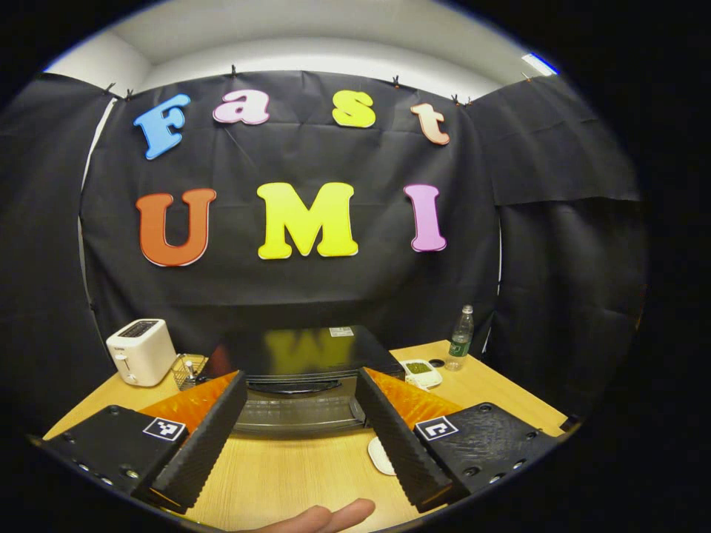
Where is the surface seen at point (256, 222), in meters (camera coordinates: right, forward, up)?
(-0.314, 0.704, 0.166)

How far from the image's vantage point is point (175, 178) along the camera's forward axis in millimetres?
584

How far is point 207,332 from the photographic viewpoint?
653 mm

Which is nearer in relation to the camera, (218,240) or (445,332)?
(218,240)

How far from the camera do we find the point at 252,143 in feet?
2.18

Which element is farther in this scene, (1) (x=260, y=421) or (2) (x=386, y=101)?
(2) (x=386, y=101)

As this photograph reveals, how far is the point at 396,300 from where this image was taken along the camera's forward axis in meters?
0.86

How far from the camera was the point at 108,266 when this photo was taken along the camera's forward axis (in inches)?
18.65

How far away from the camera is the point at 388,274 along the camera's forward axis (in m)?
0.84

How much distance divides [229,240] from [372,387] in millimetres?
717

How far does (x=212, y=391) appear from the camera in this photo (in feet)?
0.31

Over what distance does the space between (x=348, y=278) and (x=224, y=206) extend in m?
0.50

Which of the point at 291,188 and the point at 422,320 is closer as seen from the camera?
the point at 291,188

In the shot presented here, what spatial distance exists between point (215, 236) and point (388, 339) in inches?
29.59

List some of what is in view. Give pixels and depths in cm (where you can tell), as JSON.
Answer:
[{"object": "white toaster", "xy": [139, 352], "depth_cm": 33.3}, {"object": "electric oven", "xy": [301, 370], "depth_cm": 31.8}, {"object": "wooden table", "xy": [278, 474]}, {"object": "green label", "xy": [461, 339], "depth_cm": 56.5}, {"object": "small wire basket", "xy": [188, 370]}, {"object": "white plate", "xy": [381, 456]}]

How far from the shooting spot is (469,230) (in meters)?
0.95

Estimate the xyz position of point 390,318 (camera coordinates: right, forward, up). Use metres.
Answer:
(0.137, 0.861, -0.218)

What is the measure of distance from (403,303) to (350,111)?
2.907 feet
